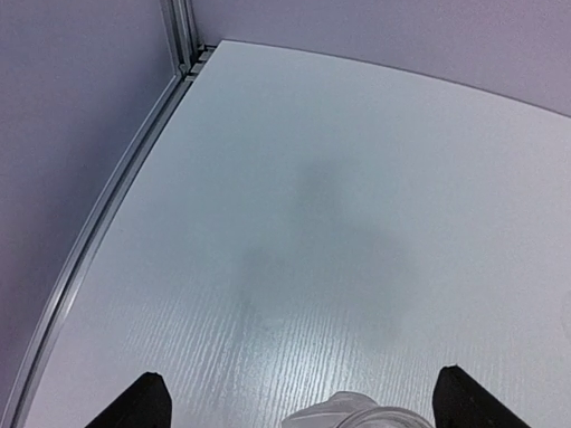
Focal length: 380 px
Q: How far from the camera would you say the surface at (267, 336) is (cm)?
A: 30.5 cm
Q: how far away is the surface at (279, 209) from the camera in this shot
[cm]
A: 37.0 cm
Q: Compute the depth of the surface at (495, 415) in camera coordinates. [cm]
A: 6.6 cm
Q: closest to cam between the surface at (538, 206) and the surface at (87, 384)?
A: The surface at (87, 384)
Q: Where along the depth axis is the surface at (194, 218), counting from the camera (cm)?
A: 36.5 cm
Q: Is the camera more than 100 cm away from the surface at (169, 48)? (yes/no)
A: No
